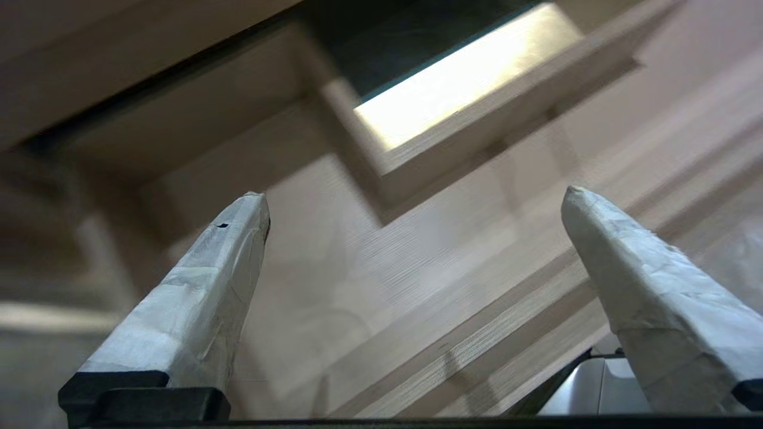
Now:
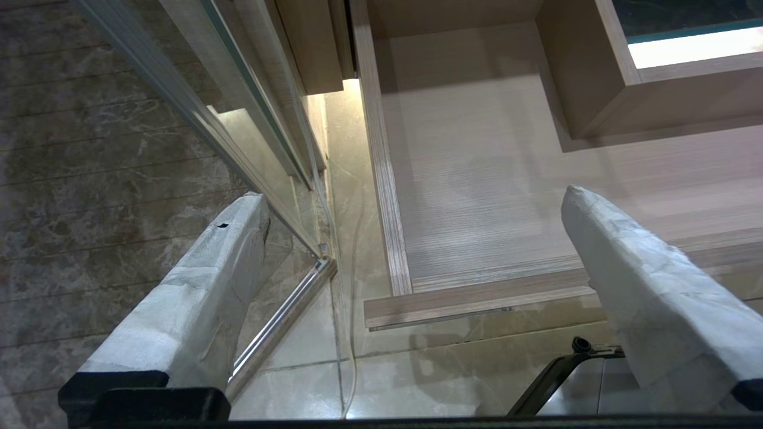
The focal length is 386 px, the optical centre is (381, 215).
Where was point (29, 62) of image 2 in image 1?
out of view
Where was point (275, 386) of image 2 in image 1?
out of view
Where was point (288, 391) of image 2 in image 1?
out of view
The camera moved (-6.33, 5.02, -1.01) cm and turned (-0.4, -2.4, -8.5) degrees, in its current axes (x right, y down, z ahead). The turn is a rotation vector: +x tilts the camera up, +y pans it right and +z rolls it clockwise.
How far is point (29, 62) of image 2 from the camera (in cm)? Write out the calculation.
Match in image 1: out of view, so can't triangulate
Estimated depth ~ 82.3 cm
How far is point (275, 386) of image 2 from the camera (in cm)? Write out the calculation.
Match in image 1: out of view, so can't triangulate
Estimated depth ~ 62.7 cm
